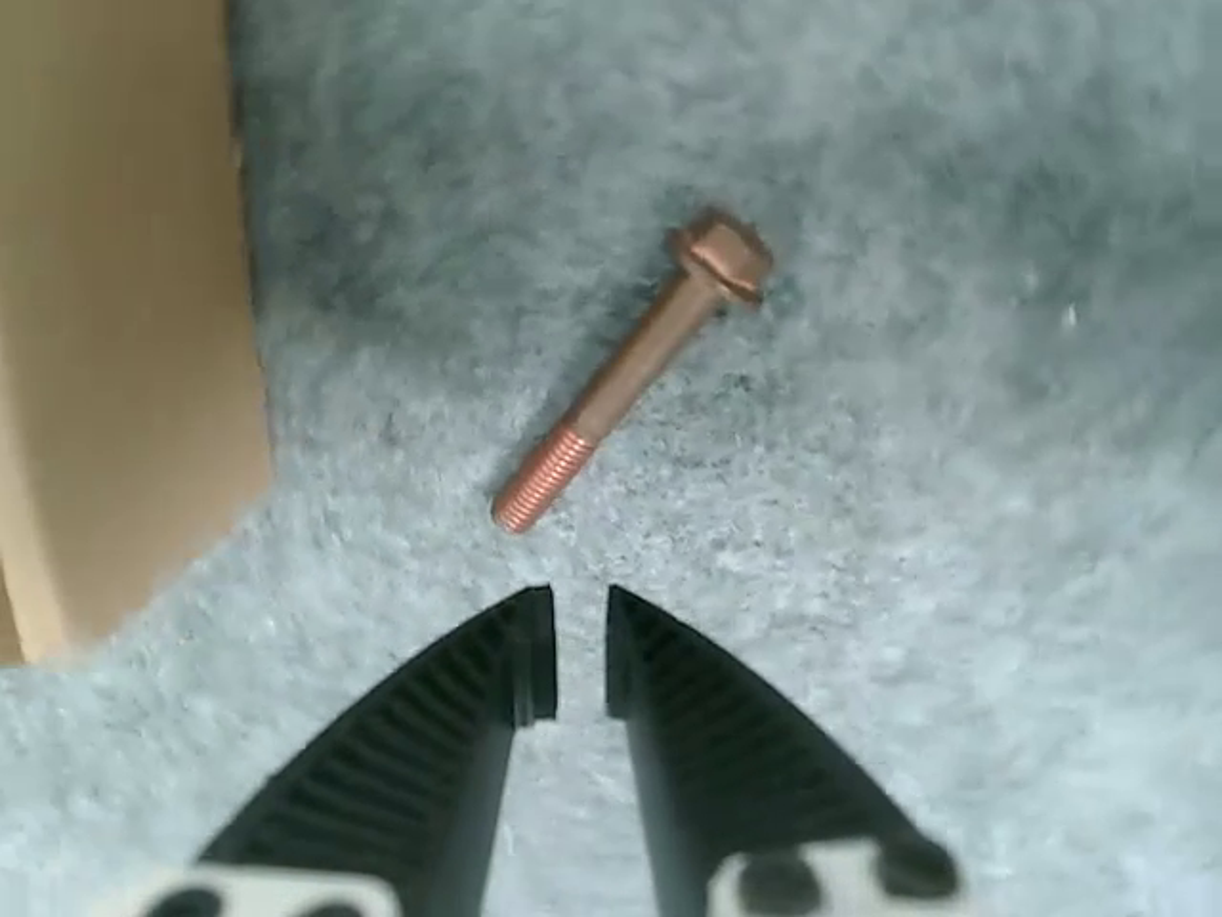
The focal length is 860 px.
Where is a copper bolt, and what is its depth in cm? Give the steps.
Pixel: (631, 373)
Opposite edges: (523, 458), (754, 231)
Apparent size = sqrt((754 - 523)^2 + (458 - 231)^2) = 324 px
True size: about 6.4 cm
Depth = focal length * true size / apparent size = 860 * 6.4 / 324 = 17.0 cm
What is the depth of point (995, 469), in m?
0.17
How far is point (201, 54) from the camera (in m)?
0.15
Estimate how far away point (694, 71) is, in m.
0.15
